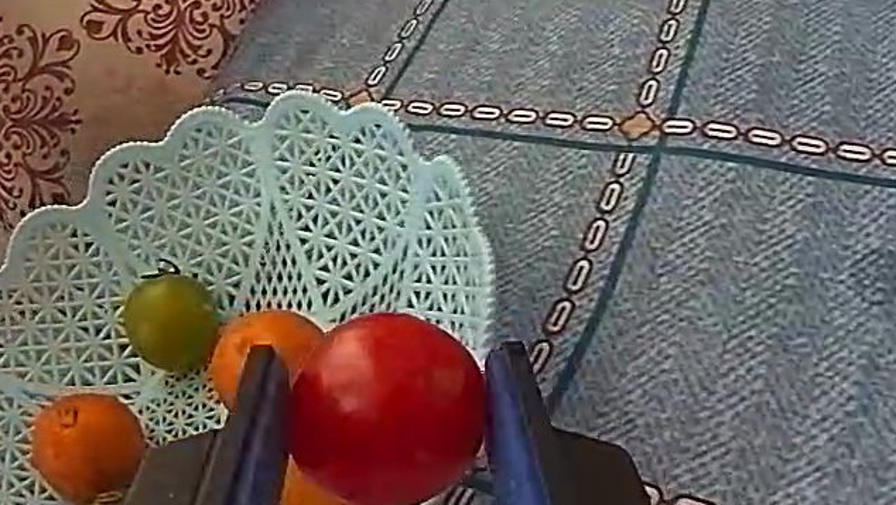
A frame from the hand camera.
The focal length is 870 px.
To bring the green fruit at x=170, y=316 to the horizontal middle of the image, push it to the right.
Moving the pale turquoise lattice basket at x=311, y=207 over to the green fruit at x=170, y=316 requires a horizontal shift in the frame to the left.
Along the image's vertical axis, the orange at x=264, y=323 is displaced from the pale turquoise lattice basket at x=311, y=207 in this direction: down.
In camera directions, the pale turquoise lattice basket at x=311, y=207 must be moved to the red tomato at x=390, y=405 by 1.1 in to the right, 0.5 in down and 8.0 in back.
